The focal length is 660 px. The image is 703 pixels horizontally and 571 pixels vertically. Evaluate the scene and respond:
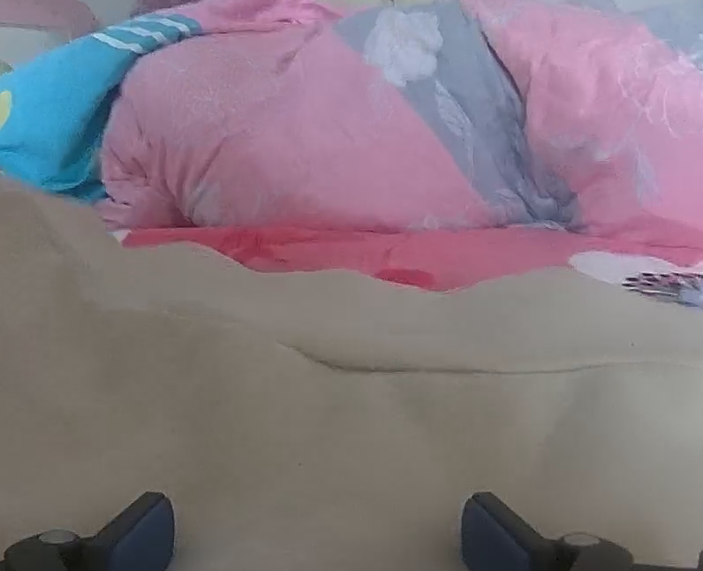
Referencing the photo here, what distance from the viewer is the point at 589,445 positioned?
159 mm

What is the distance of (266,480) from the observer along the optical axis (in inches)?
5.99

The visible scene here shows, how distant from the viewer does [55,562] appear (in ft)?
0.262

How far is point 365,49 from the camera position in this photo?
0.664 metres

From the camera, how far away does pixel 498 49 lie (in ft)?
2.021

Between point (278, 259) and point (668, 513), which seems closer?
point (668, 513)

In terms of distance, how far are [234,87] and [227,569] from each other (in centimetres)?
60.1

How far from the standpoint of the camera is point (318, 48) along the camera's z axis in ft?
2.258

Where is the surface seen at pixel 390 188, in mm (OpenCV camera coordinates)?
(38, -93, 629)

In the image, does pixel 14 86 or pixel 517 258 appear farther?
pixel 14 86

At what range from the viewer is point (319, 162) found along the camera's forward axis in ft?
2.057

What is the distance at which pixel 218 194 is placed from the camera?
0.650 m

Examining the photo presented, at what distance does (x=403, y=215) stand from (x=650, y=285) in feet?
0.816

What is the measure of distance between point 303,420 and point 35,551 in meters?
0.098

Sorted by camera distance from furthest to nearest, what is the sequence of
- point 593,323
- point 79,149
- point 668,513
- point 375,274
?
1. point 79,149
2. point 375,274
3. point 593,323
4. point 668,513

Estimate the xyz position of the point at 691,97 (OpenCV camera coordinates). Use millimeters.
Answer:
(298, -172, 512)

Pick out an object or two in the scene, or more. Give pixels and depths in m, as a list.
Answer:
- beige garment (215, 387): 0.185 m

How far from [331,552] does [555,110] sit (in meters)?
0.548
